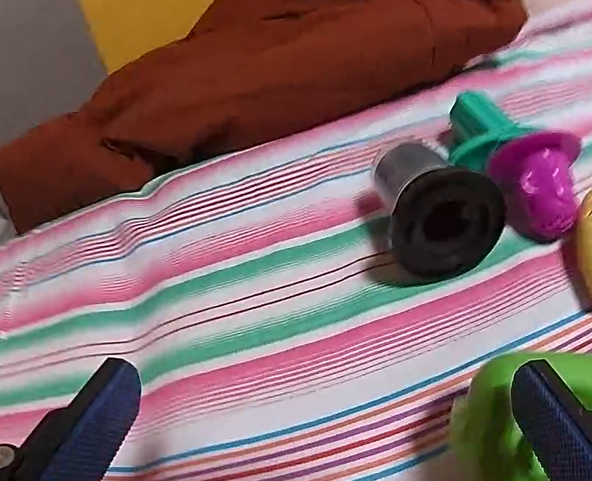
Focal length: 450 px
Prompt: Let me know the depth of the surface at [472, 9]. (in centimetres) Return JSON.
Response: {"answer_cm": 30.2}

Prompt: how far away is the surface at [93, 158] from the surface at [150, 205]
(in centimetres) Return JSON.
Response: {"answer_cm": 8.4}

Prompt: Please determine how far apart the surface at [472, 9] and the surface at [92, 270] are. (in centimetres) Return JSON.
Response: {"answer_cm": 34.8}

Prompt: Which of the two, the surface at [476, 448] or the surface at [93, 158], is further from the camera? Return JSON.
Response: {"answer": "surface at [93, 158]"}

Prompt: Is the surface at [92, 270] farther from the camera than the surface at [414, 369], or is it the other way around? Return JSON.
Response: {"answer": "surface at [92, 270]"}

